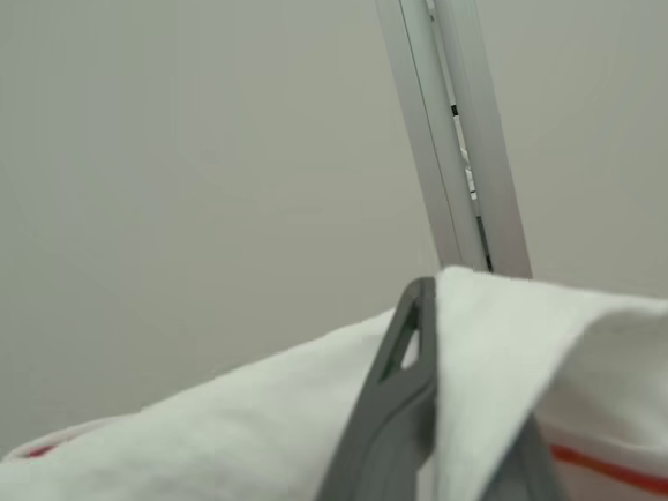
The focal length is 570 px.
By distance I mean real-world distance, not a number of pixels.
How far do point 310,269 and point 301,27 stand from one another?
0.197 metres

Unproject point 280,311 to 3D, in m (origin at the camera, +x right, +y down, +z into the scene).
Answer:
(-0.044, 0.051, 0.508)

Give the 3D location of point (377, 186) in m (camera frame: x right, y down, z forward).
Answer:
(0.035, -0.052, 0.461)

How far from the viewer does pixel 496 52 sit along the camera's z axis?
39.6 cm

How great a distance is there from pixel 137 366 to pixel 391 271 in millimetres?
267

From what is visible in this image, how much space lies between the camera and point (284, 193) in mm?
489

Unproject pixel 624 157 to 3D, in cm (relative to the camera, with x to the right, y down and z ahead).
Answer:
(20.2, -6.4, 36.7)

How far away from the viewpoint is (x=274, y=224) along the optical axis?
0.497m

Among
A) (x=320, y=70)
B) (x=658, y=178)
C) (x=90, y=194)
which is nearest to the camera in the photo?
(x=658, y=178)

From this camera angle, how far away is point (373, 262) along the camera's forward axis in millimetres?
471

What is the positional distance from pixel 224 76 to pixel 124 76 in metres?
0.095

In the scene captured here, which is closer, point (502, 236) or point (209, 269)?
point (502, 236)

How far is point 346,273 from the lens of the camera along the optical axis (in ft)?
1.576

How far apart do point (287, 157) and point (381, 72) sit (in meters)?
0.107

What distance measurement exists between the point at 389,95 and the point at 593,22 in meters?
0.161

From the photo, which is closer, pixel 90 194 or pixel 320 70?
pixel 320 70

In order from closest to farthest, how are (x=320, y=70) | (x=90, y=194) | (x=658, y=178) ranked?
(x=658, y=178) < (x=320, y=70) < (x=90, y=194)

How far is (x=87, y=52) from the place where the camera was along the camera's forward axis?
51.9 centimetres

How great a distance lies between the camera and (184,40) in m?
0.480

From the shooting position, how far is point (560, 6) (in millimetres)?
369

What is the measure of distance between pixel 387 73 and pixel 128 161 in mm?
249

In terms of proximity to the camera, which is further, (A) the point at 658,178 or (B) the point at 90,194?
(B) the point at 90,194

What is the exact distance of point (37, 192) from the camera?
22.78 inches
